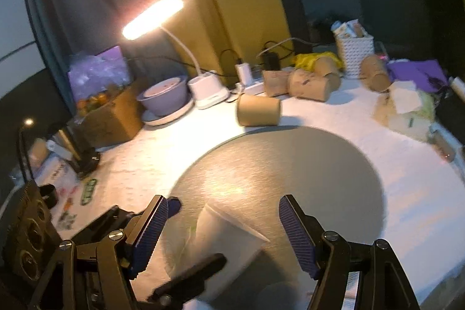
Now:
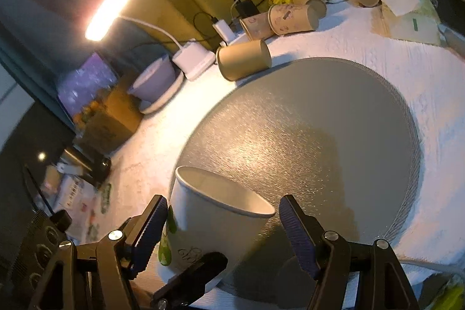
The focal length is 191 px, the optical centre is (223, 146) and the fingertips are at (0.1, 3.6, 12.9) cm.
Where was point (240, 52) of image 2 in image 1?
[258, 105]
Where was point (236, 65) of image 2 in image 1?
[251, 115]
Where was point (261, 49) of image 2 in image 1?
[276, 108]
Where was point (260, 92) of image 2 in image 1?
[264, 145]
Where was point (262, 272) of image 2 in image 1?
[242, 292]
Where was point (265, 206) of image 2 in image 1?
[257, 234]
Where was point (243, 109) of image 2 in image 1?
[246, 155]
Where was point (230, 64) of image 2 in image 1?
[246, 112]
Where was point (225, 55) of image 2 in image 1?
[244, 102]
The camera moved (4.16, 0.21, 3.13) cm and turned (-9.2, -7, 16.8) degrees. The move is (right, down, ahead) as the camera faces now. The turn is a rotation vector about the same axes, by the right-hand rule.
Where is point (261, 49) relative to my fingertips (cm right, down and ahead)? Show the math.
Same point in image 1: (276, 108)
Lens distortion: too large to triangulate
Depth ≈ 26.5 cm
Right of the camera ≈ 5.9 cm
Down from the camera ≈ -15.1 cm
Offset = (right, down, depth) - fingertips = (5.9, -15.1, 26.5) - (0.1, 3.6, 12.9) = (5.8, -18.7, 13.6) cm
Between the fingers? no
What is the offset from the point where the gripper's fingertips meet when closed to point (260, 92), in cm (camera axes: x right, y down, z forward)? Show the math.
Same point in image 1: (264, 145)
Lens distortion: small
With the camera's turn undone = (264, 145) rotated by (9.2, 7, -16.8) degrees = (283, 98)
Shift in x = 283 - 260 = 23 px
Pixels from centre = 283 - 223 = 60 px
Depth = (focal length · move right - pixels from centre · move ahead) / shift = (191 · 4.16 - 60 · 3.13) / 23 = (794.56 - 187.8) / 23 = 606.76 / 23 = 26.4 cm
Right of the camera ≈ 5.4 cm
Down from the camera ≈ -7.8 cm
Offset = (right, down, depth) - fingertips = (5.4, -7.8, 26.4) - (0.1, 3.6, 12.9) = (5.3, -11.4, 13.5) cm
Between the fingers? no
